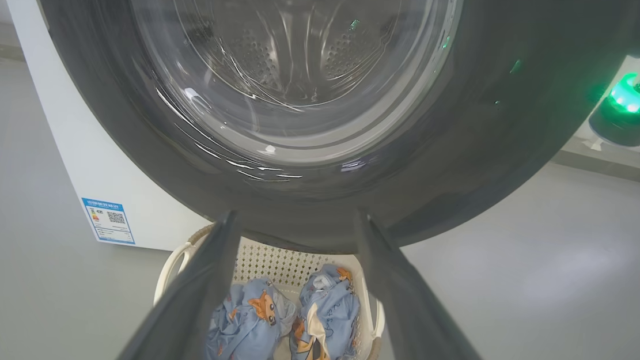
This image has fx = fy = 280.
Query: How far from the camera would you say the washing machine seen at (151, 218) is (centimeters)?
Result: I'd estimate 47.1 centimeters.
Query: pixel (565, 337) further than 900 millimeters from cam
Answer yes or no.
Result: No.
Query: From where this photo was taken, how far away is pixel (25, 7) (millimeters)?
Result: 275 millimeters from the camera.
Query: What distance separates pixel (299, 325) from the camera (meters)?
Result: Roughly 0.444 meters.
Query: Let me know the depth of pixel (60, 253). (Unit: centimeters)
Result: Roughly 49.7 centimeters from the viewpoint.
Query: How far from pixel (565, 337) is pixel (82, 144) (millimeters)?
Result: I'd say 995 millimeters.
